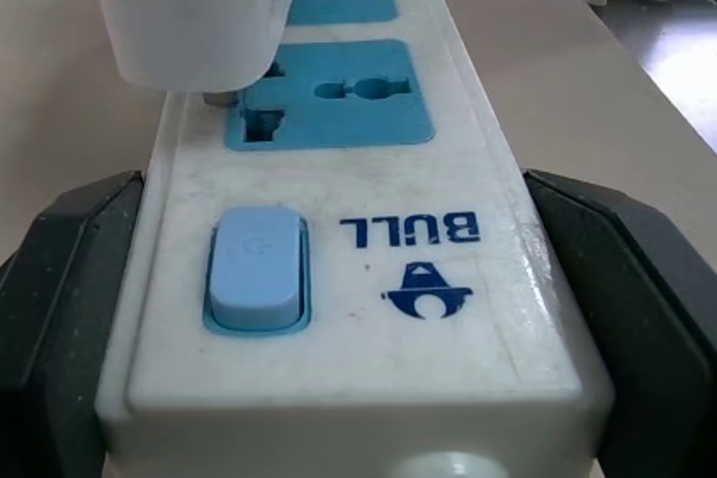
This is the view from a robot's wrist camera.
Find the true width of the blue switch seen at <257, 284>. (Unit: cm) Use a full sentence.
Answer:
The span of the blue switch seen at <257, 284> from edge to edge is 1.1 cm.
